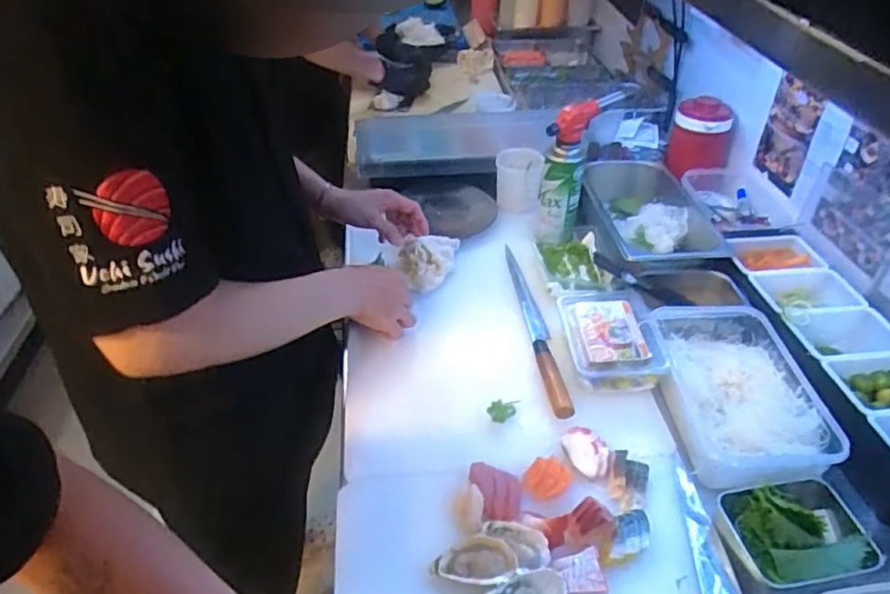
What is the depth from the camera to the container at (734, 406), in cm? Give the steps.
Opposite edges: (652, 311), (847, 456)
Actual size across the line of sight: about 30.7 cm
Size in pixels = sqrt((847 - 652)^2 + (456 - 311)^2) = 243 px
Focal length: about 620 px
Depth = focal length * actual size / size in pixels = 620 * 30.7 / 243 = 78.3 cm
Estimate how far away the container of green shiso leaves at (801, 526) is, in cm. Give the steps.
Opposite edges: (722, 535), (869, 535)
Actual size across the line of sight: about 15.2 cm
Size in pixels = 869 - 722 = 147 px
Depth = focal length * actual size / size in pixels = 620 * 15.2 / 147 = 64.1 cm
